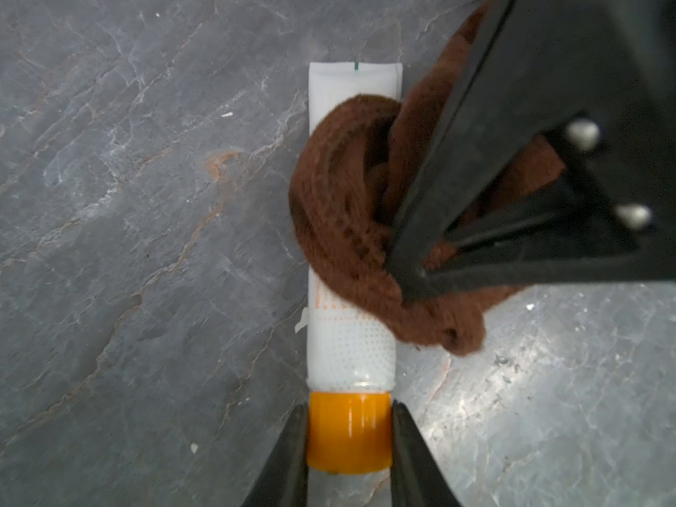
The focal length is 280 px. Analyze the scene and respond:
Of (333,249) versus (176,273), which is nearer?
(333,249)

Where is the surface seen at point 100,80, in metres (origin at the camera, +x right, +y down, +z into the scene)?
(-0.124, -0.085, 0.153)

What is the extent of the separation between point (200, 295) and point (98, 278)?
0.05 metres

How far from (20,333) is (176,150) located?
0.10 m

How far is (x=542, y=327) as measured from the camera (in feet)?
0.42

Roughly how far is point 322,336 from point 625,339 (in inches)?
5.66

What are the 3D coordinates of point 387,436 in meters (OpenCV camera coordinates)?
(0.014, 0.049, 0.081)

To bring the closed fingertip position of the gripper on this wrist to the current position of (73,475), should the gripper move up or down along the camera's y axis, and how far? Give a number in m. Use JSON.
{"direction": "down", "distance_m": 0.032}

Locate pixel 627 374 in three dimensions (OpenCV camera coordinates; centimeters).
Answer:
(13.1, 5.1, 12.3)

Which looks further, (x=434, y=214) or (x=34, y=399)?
(x=34, y=399)

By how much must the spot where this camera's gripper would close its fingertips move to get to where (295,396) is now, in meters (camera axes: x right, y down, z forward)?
(-0.021, 0.006, 0.027)

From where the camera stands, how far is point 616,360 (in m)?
0.12

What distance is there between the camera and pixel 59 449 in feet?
0.39

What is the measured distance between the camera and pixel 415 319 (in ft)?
0.31

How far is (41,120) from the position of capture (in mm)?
149

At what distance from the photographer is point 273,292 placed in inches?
5.15

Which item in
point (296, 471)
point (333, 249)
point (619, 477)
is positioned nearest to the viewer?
point (296, 471)

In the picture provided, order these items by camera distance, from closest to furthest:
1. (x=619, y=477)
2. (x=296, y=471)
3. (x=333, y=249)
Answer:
(x=296, y=471) < (x=333, y=249) < (x=619, y=477)

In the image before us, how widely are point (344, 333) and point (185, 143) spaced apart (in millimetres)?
123

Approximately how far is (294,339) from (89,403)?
0.288ft

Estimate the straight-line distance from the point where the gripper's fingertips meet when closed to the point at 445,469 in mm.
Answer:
57

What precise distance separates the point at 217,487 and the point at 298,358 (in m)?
0.06

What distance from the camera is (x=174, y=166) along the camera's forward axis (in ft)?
0.47

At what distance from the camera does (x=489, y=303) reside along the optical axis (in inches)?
3.68

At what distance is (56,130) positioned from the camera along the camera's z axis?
147 millimetres

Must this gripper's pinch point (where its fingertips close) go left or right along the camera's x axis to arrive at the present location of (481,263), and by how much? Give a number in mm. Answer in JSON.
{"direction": "right", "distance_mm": 38}

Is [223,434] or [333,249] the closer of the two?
[333,249]
